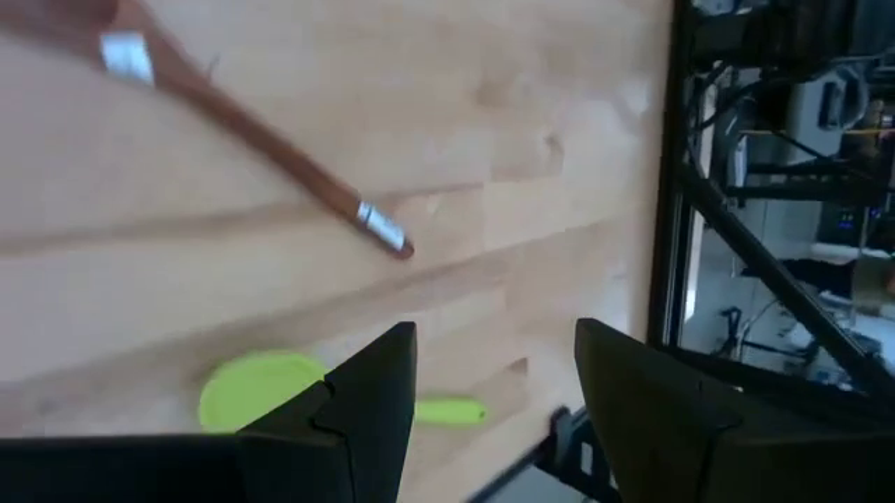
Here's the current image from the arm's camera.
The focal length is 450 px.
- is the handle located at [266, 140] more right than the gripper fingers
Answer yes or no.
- No
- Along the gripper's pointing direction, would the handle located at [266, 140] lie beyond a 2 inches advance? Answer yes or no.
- Yes
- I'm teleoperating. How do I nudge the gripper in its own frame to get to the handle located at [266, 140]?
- 3.4 inches left, 1.5 inches up, 3.6 inches forward
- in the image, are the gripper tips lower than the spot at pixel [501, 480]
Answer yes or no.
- No
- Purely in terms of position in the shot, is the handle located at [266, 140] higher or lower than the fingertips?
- Higher
